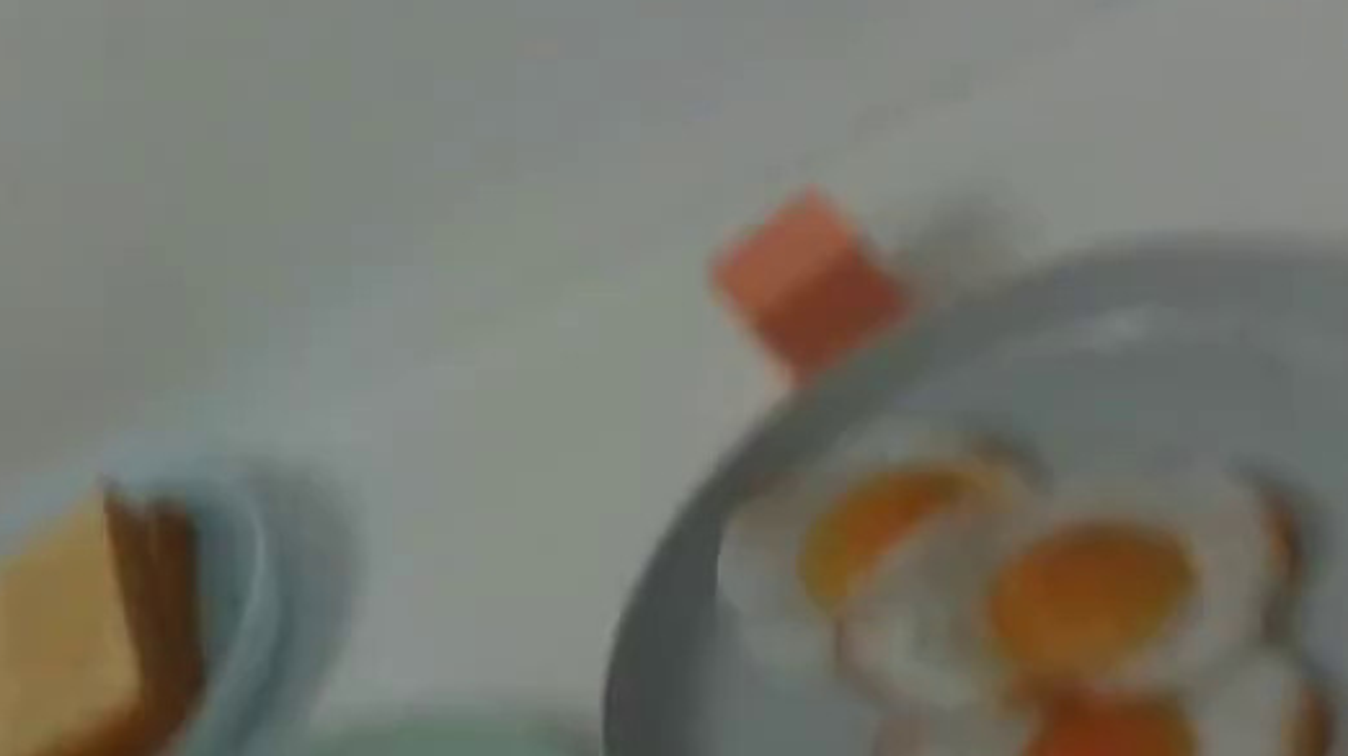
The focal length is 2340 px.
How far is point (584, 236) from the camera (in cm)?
66.5
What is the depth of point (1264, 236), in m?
0.519
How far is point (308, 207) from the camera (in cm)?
65.7
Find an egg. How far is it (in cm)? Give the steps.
Location: (822, 535)
Edges: (736, 630), (955, 434)
Apparent size = √((955 - 736)² + (630 - 434)²) = 294 px
True size ≈ 6.5 cm
Distance from the camera = focal length · true size / apparent size = 2340 · 6.5 / 294 = 51.7 cm
